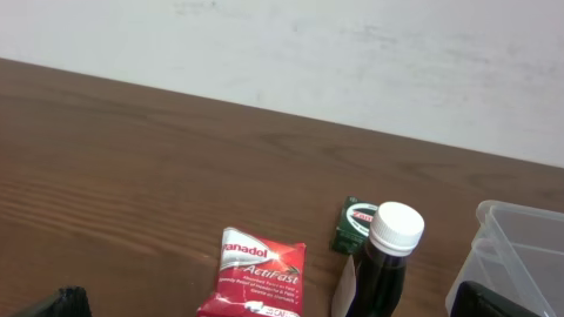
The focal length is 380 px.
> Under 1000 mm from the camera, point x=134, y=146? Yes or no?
Yes.
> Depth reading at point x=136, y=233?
Point x=136, y=233 sits 335 mm from the camera.
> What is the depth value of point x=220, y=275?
Point x=220, y=275 lies at roughly 265 mm from the camera.
